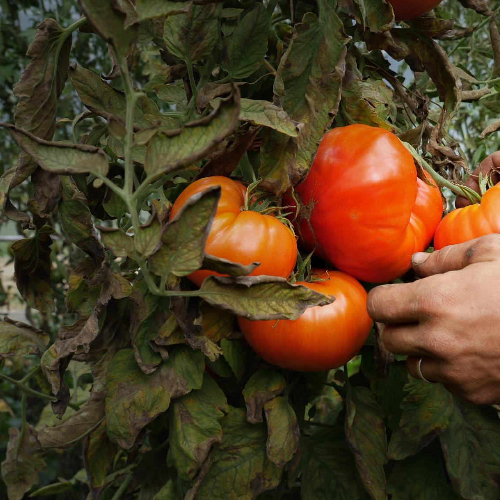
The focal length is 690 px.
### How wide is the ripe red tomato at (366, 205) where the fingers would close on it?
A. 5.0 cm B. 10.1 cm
B. 10.1 cm

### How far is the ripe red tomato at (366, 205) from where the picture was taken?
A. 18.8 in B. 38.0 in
A. 18.8 in

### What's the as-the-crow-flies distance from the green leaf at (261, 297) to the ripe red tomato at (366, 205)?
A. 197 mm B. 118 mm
B. 118 mm

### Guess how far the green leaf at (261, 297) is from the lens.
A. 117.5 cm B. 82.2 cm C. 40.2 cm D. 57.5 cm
C. 40.2 cm

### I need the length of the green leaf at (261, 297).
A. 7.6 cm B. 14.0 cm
A. 7.6 cm

